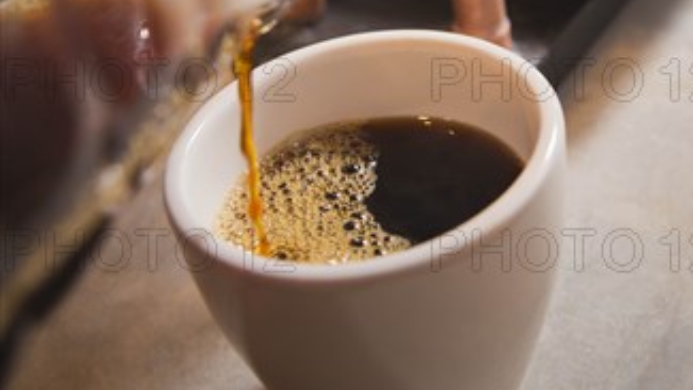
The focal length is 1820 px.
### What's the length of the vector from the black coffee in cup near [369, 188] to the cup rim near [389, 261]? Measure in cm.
I get 5.3 centimetres.

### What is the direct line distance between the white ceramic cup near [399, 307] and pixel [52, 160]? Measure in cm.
Roughly 9.0 centimetres.

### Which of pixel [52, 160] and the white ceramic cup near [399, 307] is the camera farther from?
I think the white ceramic cup near [399, 307].

